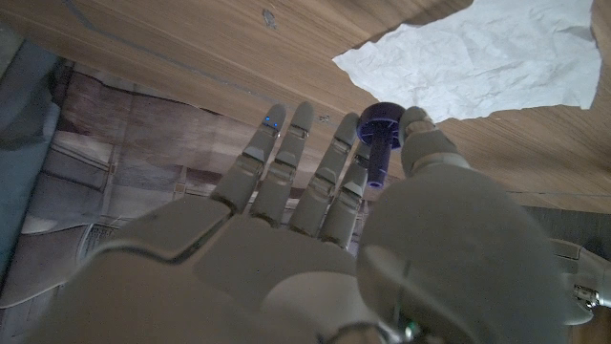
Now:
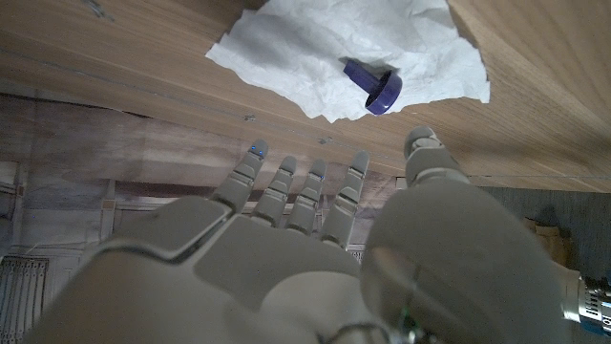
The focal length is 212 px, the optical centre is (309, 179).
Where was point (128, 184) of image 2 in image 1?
[197, 172]
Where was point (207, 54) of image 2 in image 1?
[334, 58]
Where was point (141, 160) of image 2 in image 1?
[210, 151]
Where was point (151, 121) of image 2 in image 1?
[221, 118]
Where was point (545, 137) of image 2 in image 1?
out of view
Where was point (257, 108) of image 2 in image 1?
[338, 109]
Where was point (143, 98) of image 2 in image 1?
[232, 96]
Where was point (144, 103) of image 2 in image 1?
[228, 101]
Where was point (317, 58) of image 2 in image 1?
[436, 65]
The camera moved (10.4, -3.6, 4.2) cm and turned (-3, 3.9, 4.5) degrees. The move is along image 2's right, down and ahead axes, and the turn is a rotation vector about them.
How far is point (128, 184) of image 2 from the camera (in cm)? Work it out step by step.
Match in image 1: (197, 172)
Lens distortion: small
Corrected for the turn = (197, 172) rotated by (3, -3.9, -4.5) degrees = (177, 170)
Parallax in x = 177 - 128 = 49 px
Pixels from centre = 177 - 309 = -132 px
Depth = (focal length * move right - pixels from centre * move ahead) / parallax = (212 * 10.4 - (-132) * 4.2) / 49 = (2204.8 - (-554.4)) / 49 = 2759.2 / 49 = 56.3 cm
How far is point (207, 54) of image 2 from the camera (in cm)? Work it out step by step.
Match in image 1: (334, 58)
Lens distortion: small, but non-square pixels can throw off triangulation
Depth by eye: about 21.4 cm
